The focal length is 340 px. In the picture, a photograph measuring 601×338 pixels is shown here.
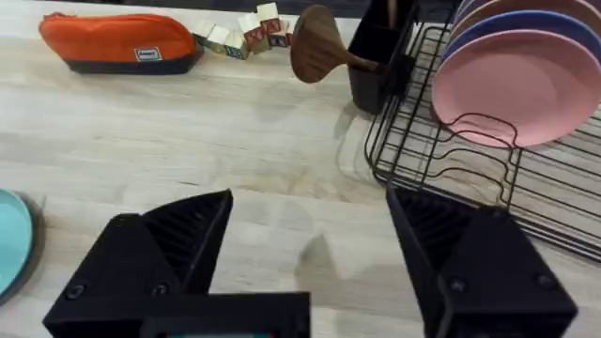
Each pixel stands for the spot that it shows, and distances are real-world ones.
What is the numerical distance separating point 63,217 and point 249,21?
398 millimetres

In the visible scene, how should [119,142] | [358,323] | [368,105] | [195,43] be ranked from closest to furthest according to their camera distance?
[358,323] → [368,105] → [119,142] → [195,43]

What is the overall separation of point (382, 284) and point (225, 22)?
488 millimetres

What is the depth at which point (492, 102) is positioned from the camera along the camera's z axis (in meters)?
0.439

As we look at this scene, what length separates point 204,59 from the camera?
574 millimetres

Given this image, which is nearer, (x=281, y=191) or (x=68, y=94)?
(x=281, y=191)

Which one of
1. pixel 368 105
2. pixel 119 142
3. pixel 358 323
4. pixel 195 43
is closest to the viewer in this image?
pixel 358 323

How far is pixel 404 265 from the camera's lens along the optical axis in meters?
0.438

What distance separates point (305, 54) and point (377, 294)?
30.0cm

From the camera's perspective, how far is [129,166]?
517 millimetres

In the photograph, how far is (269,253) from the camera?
0.456 meters

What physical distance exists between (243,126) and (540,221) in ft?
1.400

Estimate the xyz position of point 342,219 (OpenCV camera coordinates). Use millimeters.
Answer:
(51, 75, 464)

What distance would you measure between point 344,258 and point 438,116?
236 millimetres

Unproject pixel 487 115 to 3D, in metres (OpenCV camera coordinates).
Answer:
(0.242, -0.065, 0.453)

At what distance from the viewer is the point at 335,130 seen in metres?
0.510

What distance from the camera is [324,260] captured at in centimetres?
44.8

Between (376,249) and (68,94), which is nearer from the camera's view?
(376,249)

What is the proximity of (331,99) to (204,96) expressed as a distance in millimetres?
202

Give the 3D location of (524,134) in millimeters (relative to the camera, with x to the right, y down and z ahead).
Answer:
(287, -39, 447)

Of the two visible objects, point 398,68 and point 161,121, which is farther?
point 161,121

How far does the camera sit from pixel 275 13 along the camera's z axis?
51.9 centimetres

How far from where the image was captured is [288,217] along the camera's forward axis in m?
0.471
